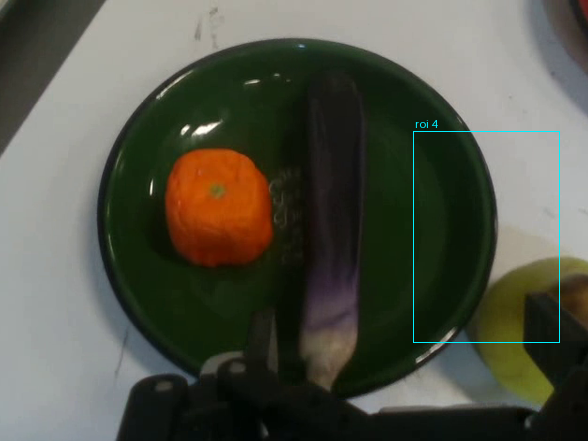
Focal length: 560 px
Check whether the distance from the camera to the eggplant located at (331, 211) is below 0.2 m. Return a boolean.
false
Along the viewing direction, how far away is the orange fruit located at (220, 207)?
0.291 m
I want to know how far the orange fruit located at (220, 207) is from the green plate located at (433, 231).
0.129 m
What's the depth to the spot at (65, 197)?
0.344 m
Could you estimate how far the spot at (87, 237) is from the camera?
0.334 m
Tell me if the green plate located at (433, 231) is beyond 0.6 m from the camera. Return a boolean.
false
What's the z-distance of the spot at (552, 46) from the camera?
0.411 m
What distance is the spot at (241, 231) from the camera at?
0.295 m
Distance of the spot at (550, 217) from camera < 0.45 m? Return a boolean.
true
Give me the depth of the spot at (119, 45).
0.394 m
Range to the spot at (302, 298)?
0.296 m
